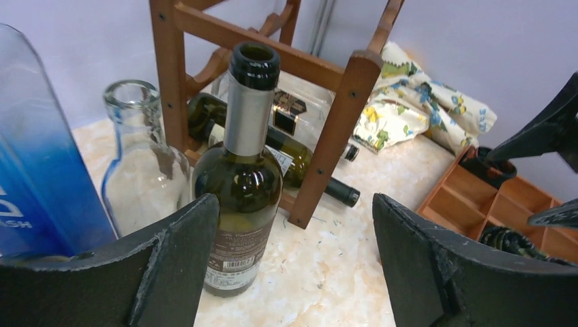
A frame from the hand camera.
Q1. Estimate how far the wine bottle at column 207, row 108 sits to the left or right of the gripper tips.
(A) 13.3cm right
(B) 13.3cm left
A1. B

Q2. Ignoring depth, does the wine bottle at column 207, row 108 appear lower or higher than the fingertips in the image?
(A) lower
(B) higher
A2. B

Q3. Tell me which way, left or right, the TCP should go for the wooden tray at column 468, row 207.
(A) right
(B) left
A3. A

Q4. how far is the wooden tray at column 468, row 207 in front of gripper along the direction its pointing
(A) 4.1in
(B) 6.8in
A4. B

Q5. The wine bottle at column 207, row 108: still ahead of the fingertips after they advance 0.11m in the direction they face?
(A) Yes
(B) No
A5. A

